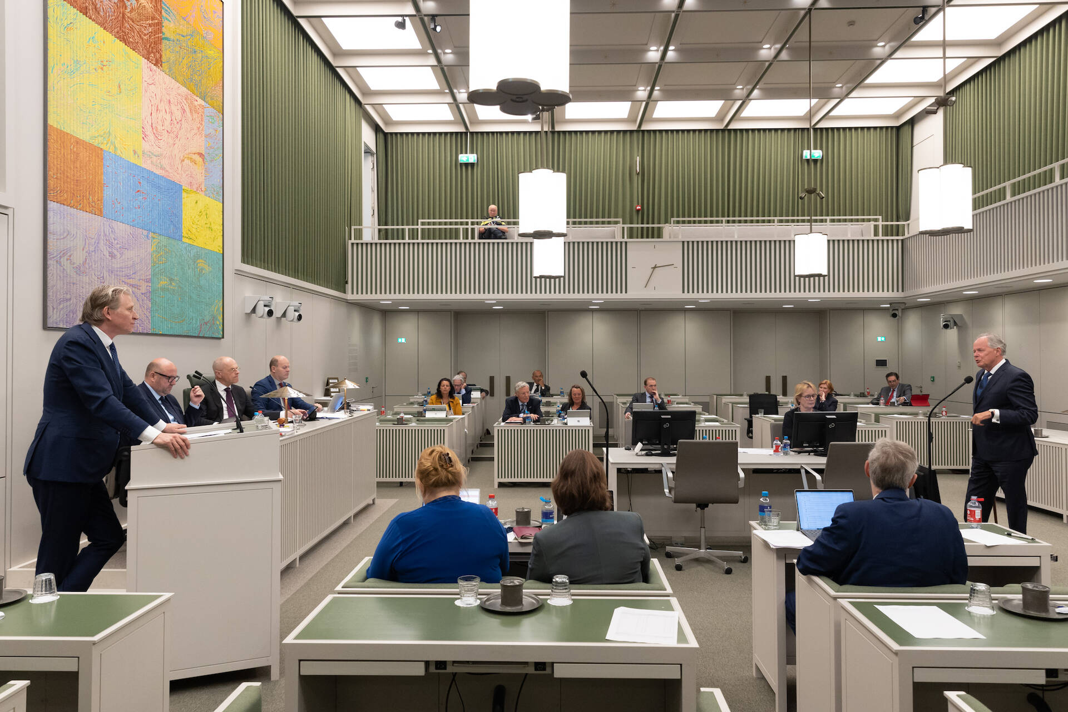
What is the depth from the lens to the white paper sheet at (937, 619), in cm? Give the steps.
Opposite edges: (875, 607), (984, 637)
True size across the view ~ 36.8 cm
Size in the image = sqrt((984 - 875)**2 + (637 - 607)**2) = 113 px
Focal length ~ 690 px
Depth = focal length * true size / size in the image = 690 * 36.8 / 113 = 224.7 cm
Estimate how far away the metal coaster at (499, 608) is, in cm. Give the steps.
Opposite edges: (479, 602), (542, 605)
True size across the view ~ 21.3 cm
Size in the image = sqrt((542 - 479)**2 + (605 - 602)**2) = 63 px
Depth = focal length * true size / size in the image = 690 * 21.3 / 63 = 233.3 cm
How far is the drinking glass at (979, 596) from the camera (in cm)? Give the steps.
Opposite edges: (980, 582), (980, 615)
True size across the view ~ 11.1 cm
Size in the image = 615 - 582 = 33 px
Depth = focal length * true size / size in the image = 690 * 11.1 / 33 = 232.1 cm
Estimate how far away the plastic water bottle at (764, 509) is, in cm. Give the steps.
Opposite edges: (767, 491), (762, 527)
True size across the view ~ 20.4 cm
Size in the image = sqrt((767 - 762)**2 + (527 - 491)**2) = 36 px
Depth = focal length * true size / size in the image = 690 * 20.4 / 36 = 391.0 cm
